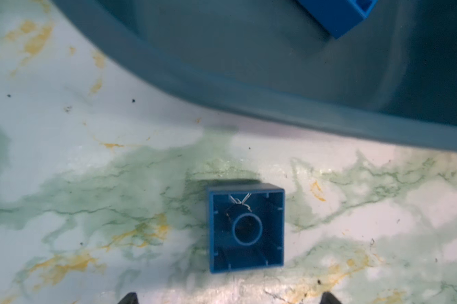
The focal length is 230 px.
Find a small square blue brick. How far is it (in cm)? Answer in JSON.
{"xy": [246, 208], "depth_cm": 9.9}
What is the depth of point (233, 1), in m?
0.105
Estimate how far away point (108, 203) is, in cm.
10.6
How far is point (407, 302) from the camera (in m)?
0.144
